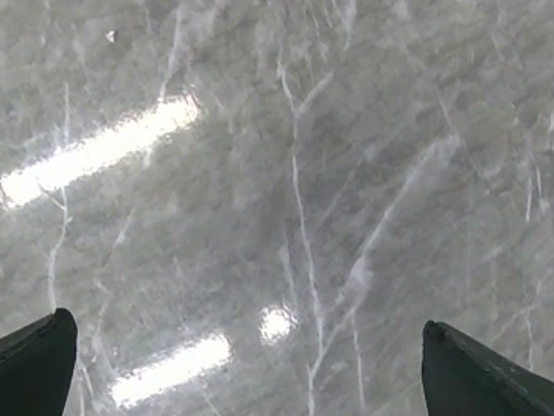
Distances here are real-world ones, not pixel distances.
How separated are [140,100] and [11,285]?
0.400ft

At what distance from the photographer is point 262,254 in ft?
1.099

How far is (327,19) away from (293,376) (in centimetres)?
19.5

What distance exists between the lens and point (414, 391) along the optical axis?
352 millimetres

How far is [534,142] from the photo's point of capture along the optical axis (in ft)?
1.119

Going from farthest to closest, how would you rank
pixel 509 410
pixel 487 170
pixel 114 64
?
1. pixel 487 170
2. pixel 114 64
3. pixel 509 410

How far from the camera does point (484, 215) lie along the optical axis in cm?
34.3

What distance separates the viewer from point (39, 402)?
0.407 ft

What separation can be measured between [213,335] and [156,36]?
0.162 metres

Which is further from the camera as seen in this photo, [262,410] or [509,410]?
[262,410]

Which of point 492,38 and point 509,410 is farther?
point 492,38

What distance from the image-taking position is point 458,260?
13.58 inches

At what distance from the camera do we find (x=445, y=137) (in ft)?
1.103

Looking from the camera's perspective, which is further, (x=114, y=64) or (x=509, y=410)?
(x=114, y=64)

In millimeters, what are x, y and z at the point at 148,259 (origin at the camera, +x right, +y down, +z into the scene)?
(-70, 28, 330)

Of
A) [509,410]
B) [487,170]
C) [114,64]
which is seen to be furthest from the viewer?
[487,170]

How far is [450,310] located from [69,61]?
0.247 m

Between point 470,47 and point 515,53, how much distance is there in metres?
0.025

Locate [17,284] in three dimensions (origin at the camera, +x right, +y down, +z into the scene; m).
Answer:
(-0.140, 0.041, 0.325)

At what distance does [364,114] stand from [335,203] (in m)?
0.050

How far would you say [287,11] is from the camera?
322 mm

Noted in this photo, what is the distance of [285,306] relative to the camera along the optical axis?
339mm

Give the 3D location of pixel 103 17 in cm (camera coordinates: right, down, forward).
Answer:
(-8.8, -9.5, 31.4)
